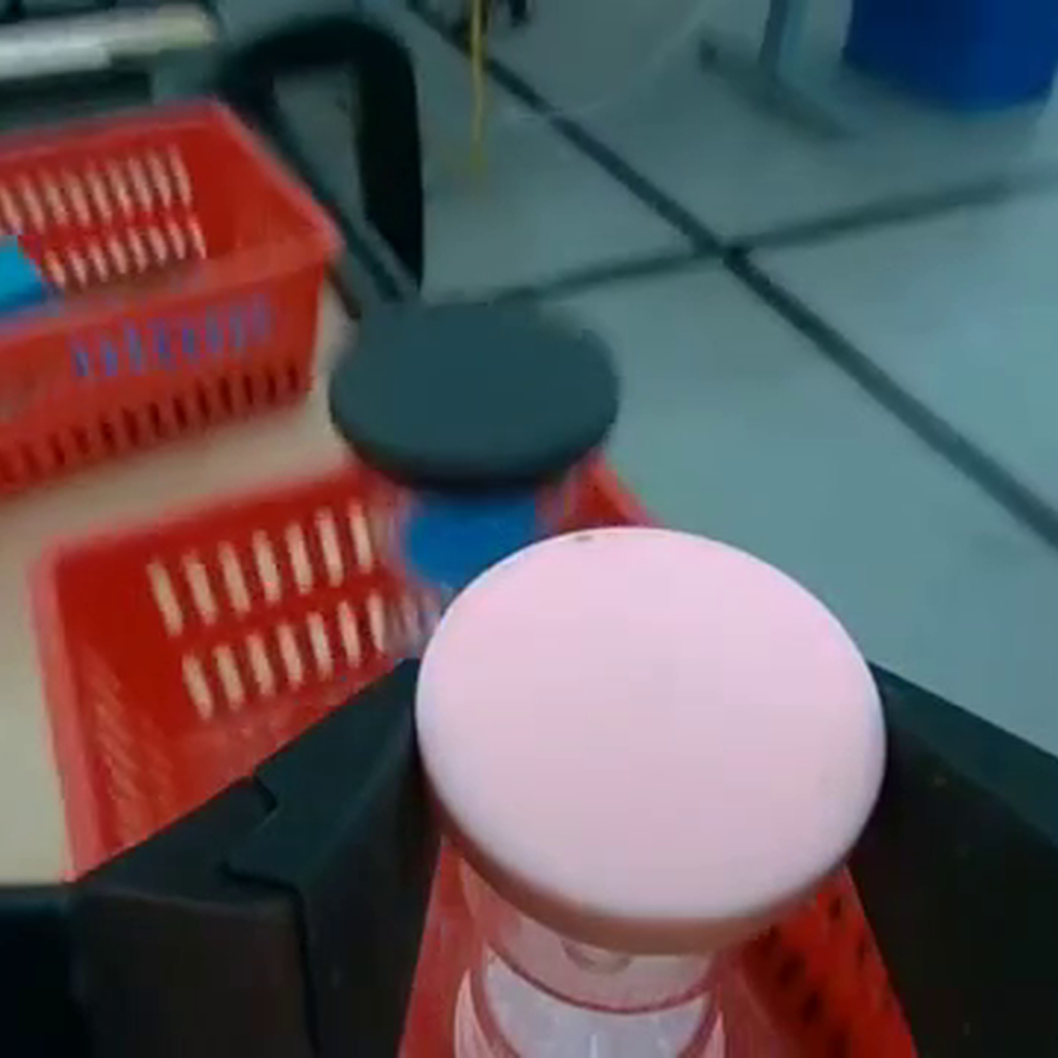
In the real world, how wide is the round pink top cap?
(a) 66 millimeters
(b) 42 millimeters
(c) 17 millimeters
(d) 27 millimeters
b
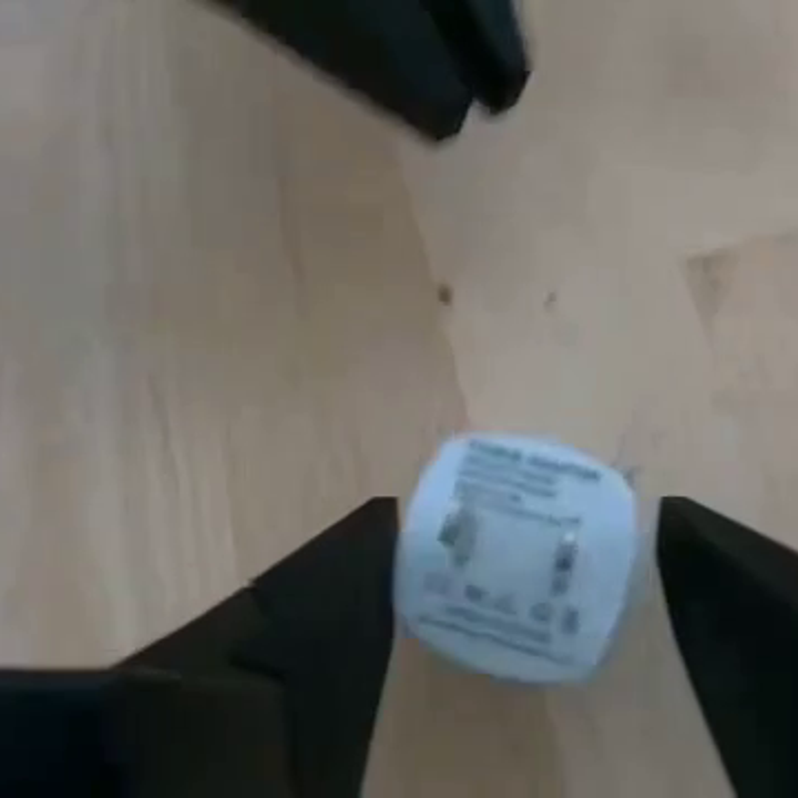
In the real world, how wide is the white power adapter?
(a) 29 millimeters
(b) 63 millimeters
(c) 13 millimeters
a
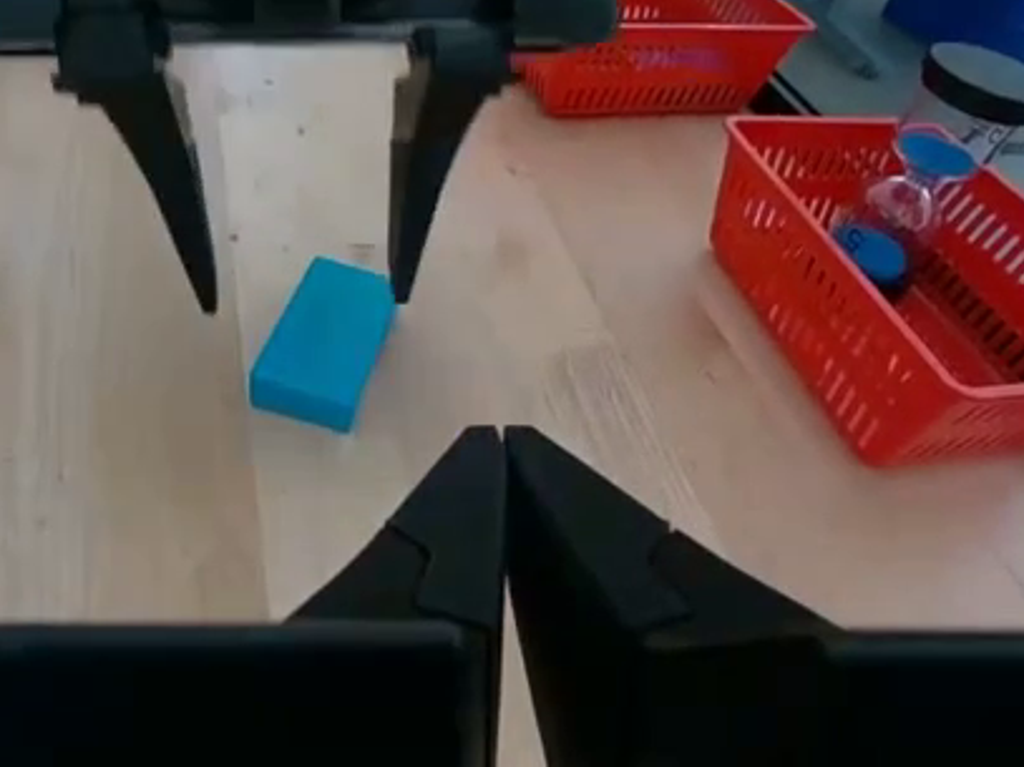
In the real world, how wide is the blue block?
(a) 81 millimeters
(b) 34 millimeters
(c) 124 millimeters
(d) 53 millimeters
b
